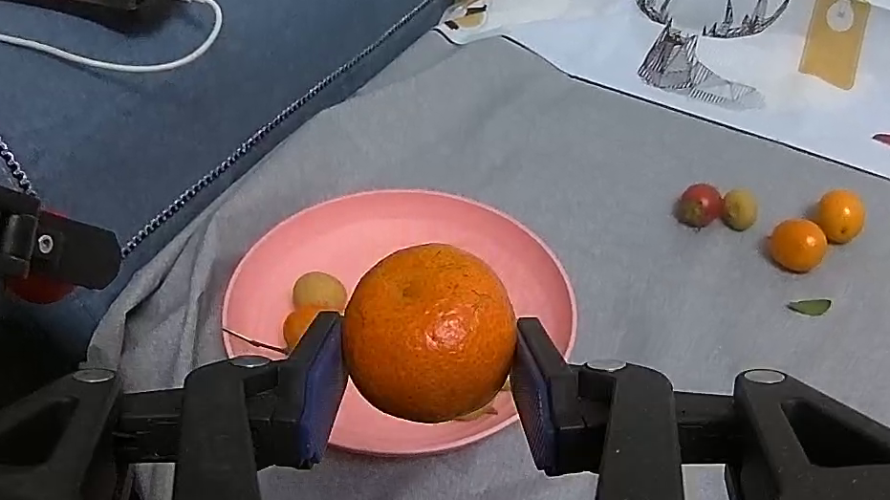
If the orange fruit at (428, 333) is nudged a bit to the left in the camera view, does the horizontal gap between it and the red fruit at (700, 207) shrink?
no
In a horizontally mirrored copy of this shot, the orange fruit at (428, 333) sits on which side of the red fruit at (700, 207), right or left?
right
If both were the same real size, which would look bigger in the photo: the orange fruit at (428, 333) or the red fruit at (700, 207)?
the orange fruit
